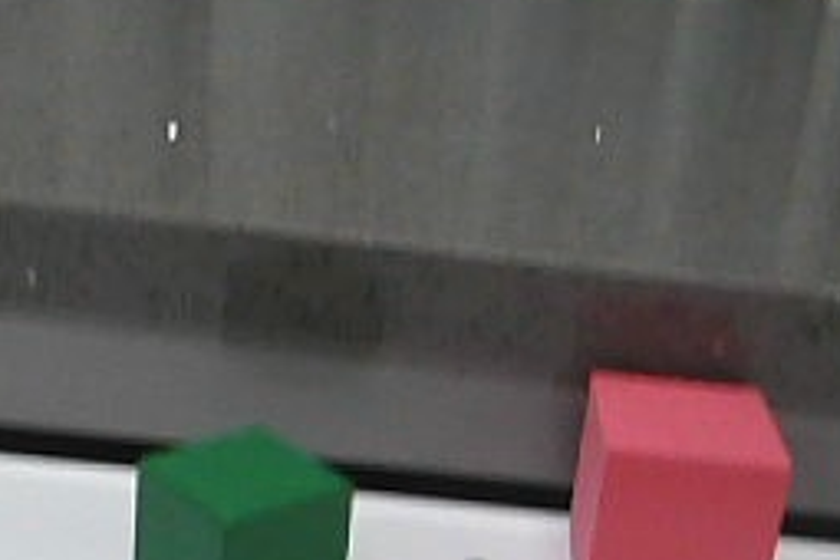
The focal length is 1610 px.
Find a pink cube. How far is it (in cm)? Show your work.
Location: (686, 466)
Opposite edges: (574, 489), (783, 511)
Apparent span = √((783 - 574)² + (511 - 489)²) = 210 px
Real span ≈ 6.9 cm
Depth = focal length · real span / apparent span = 1610 · 6.9 / 210 = 52.9 cm
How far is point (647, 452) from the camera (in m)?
0.506
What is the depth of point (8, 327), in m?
0.579
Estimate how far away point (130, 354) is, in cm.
58.2
